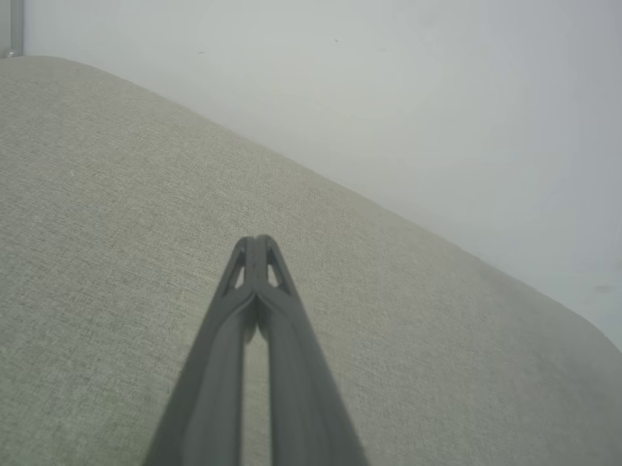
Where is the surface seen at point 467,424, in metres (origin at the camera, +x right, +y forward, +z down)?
(0.122, 0.261, 0.149)

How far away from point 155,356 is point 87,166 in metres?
0.174

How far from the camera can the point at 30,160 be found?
0.716 ft

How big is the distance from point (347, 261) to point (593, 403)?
0.336 m

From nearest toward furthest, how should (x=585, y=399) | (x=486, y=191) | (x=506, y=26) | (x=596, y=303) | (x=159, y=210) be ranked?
1. (x=159, y=210)
2. (x=585, y=399)
3. (x=506, y=26)
4. (x=486, y=191)
5. (x=596, y=303)

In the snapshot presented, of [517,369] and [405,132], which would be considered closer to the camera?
[517,369]

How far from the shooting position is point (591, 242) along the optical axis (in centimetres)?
75.2

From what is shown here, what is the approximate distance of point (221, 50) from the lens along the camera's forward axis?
55.4cm

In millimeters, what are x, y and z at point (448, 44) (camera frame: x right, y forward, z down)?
(230, 539, -315)

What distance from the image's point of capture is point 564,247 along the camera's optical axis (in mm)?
762

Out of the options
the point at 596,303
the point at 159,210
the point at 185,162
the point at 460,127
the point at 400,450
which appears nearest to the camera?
the point at 400,450

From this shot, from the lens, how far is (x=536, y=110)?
0.596m

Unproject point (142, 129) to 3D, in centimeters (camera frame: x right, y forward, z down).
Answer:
(-18.4, 32.6, -11.5)

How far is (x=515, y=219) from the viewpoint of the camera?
72.6 cm

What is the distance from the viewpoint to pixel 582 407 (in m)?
0.365

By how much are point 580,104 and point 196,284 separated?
2.351 ft

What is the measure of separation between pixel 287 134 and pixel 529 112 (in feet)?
1.440

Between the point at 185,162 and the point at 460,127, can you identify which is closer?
the point at 185,162

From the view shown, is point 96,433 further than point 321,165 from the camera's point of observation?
No

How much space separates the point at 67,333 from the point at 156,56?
0.586 m

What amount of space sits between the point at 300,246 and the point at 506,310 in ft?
1.007

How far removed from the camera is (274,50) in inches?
21.72

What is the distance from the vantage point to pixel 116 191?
238mm
